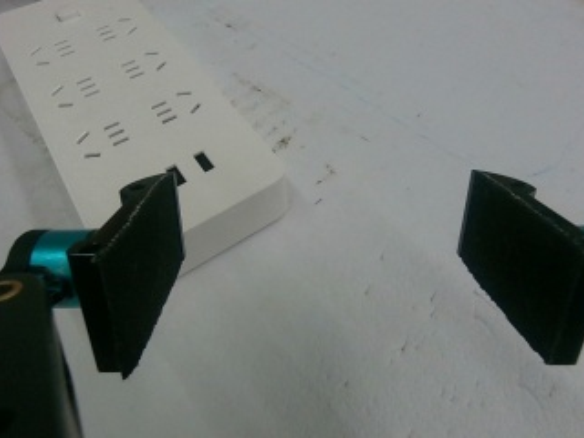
Which has more distance from the camera: the spot at 420,404 or the spot at 287,93?
The spot at 287,93
Check if the spot at 170,28 is closer to camera than the spot at 391,125. (Y/N)
N
Distance of the spot at 429,407 from the lens?
Approx. 149 mm
